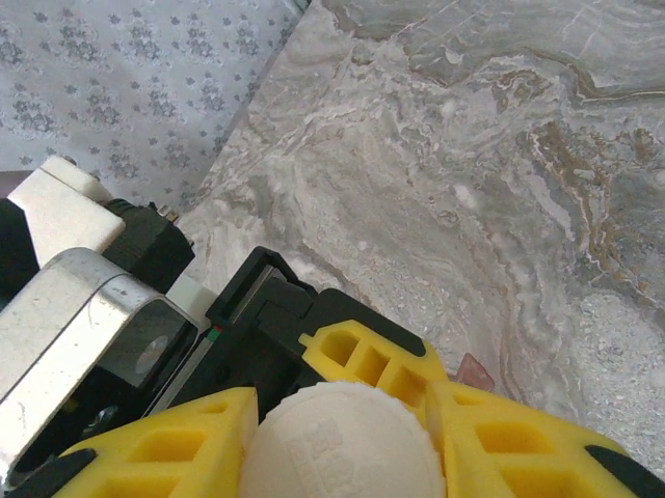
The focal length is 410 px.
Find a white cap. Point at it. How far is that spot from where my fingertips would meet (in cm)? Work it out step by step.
Where the fingertips would meet: pixel (338, 402), depth: about 9.3 cm
White cap: pixel (340, 440), depth: about 7.7 cm
Forward = object depth - fingertip depth = 7.7 - 9.3 = -1.6 cm
Right of the fingertips: about 0.0 cm
Down from the fingertips: about 0.1 cm
Distance = sqrt(forward^2 + right^2 + down^2) = sqrt((-1.6)^2 + 0.0^2 + 0.1^2) = 1.6 cm
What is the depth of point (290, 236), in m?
0.498
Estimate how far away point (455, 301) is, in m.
0.348
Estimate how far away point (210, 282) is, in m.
0.554
